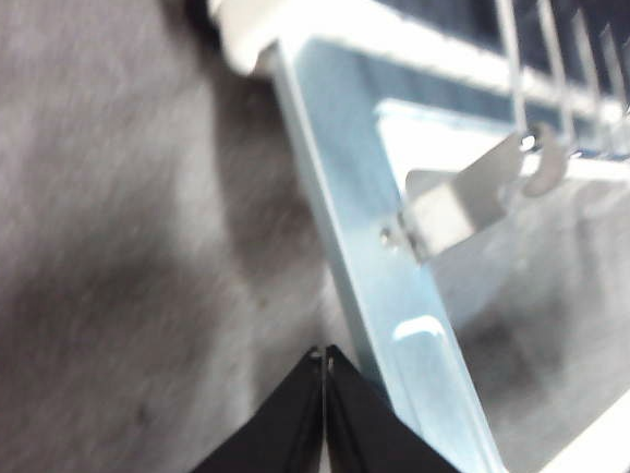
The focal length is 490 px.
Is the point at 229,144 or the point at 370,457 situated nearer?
the point at 370,457

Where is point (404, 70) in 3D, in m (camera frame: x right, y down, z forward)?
(0.033, -0.061, 0.182)

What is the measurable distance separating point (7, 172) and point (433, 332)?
0.12m

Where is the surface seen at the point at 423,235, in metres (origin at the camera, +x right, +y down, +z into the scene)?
(0.031, 0.000, 0.143)

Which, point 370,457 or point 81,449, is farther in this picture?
point 81,449

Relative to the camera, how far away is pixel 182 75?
6.07 inches

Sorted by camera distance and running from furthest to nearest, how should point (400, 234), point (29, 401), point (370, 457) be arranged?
point (400, 234)
point (29, 401)
point (370, 457)

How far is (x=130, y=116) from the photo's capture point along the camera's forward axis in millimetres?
141

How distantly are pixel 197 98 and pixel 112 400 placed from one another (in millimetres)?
91

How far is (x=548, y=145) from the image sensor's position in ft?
0.49

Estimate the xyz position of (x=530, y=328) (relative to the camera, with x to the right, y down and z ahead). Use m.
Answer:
(0.109, 0.047, 0.250)

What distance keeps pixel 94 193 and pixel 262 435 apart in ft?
0.26

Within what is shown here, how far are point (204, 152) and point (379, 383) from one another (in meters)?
0.09

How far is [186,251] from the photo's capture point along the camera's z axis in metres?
0.14

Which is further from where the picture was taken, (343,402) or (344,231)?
(344,231)

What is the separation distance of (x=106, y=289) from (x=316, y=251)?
0.07 metres

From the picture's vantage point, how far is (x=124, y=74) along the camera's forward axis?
14.2cm

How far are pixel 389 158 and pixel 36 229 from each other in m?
0.10

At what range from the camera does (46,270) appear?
0.395ft

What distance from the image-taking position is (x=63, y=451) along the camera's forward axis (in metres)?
0.12

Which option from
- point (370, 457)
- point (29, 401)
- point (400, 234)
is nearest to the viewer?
point (370, 457)

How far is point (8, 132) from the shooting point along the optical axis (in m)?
0.12

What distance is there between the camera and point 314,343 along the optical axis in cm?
16.7
